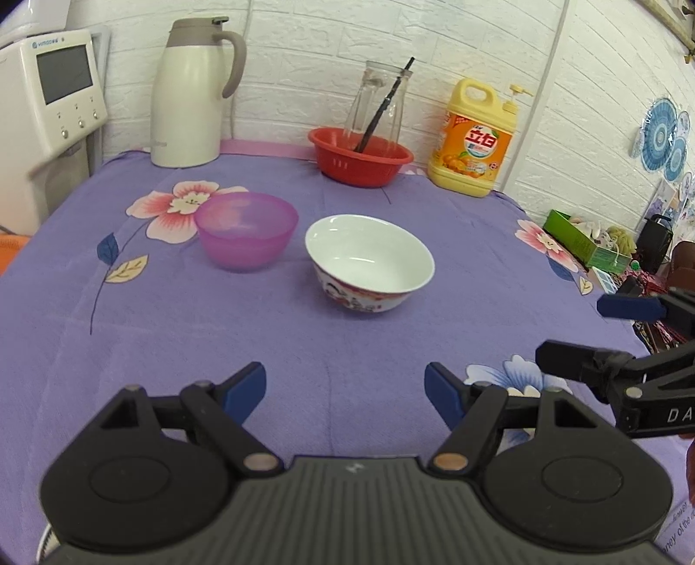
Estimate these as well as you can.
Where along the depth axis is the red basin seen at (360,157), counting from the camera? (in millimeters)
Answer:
It's about 447 mm away.
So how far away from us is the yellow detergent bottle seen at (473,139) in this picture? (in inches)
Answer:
The yellow detergent bottle seen at (473,139) sits about 21.5 in away.
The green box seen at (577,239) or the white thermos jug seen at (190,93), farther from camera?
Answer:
My answer is the green box.
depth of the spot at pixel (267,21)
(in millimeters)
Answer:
About 419 mm from the camera.
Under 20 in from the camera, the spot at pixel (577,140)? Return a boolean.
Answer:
False
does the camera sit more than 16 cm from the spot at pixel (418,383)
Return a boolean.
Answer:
True
